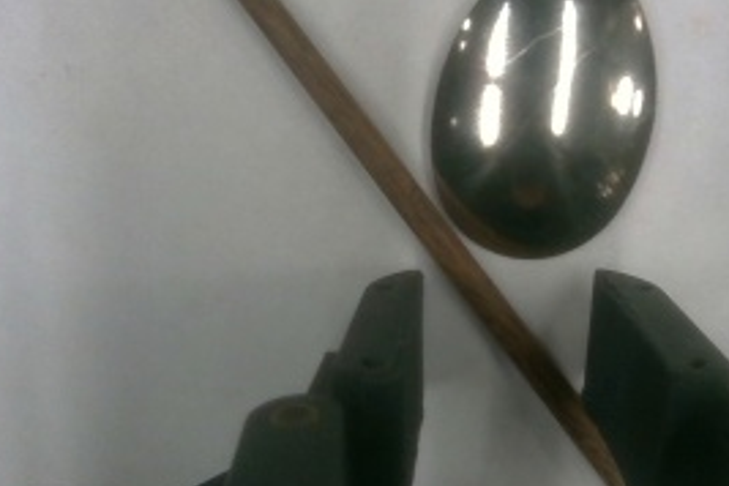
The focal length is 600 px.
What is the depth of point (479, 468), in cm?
11.9
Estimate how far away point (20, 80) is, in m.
0.101
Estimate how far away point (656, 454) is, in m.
0.072
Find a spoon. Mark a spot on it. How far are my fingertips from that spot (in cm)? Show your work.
Where the fingertips would meet: at (499, 313), depth ≈ 11.2 cm
Spoon: at (544, 107), depth ≈ 10.3 cm
Ahead = object depth - fingertip depth = 10.3 - 11.2 = -0.9 cm
Right of the fingertips ≈ 0.7 cm
Down from the fingertips ≈ -3.6 cm
Straight-line distance = √(ahead² + right² + down²) = √((-0.9)² + 0.7² + (-3.6)²) = 3.8 cm
